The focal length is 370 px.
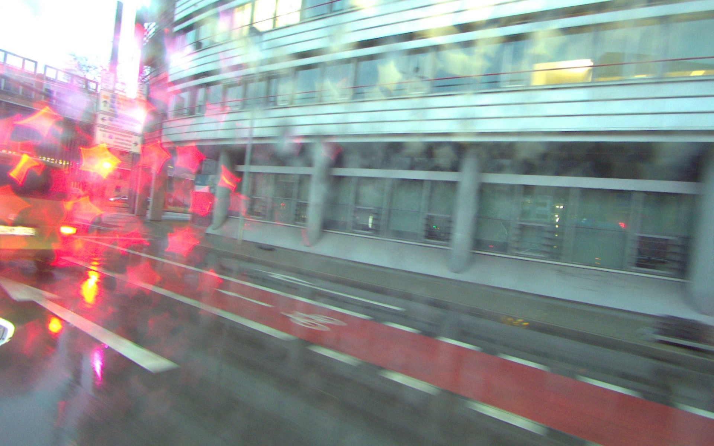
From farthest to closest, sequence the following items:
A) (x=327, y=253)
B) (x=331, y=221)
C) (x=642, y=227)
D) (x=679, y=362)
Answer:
(x=331, y=221)
(x=327, y=253)
(x=642, y=227)
(x=679, y=362)

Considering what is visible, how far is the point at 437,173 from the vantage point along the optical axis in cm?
1267

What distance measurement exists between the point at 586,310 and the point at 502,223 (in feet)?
11.1

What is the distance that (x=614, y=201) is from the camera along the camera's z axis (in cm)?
1057

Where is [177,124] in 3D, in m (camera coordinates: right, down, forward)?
(-10.60, -6.12, 21.49)

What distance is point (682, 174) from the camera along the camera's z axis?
9.73m

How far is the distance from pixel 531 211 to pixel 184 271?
1007 cm

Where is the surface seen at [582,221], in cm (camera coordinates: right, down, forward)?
(665, -33, 1088)

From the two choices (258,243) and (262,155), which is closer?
(258,243)

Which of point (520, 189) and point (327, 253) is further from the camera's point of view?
point (327, 253)

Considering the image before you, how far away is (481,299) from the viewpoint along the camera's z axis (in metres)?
9.47

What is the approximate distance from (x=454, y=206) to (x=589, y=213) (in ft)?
13.1

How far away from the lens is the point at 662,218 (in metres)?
10.1

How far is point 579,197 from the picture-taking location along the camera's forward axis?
11.0 metres

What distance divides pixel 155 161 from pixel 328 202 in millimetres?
12444

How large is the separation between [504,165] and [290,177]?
30.3 ft

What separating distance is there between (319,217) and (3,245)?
9.91m

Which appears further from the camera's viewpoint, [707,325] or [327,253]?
[327,253]

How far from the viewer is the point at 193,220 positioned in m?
22.4

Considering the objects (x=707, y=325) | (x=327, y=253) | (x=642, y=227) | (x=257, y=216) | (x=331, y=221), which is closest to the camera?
(x=707, y=325)

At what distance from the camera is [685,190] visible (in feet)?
31.2

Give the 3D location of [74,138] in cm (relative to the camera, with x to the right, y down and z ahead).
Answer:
(-1469, -471, 1899)

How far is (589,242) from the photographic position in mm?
10658
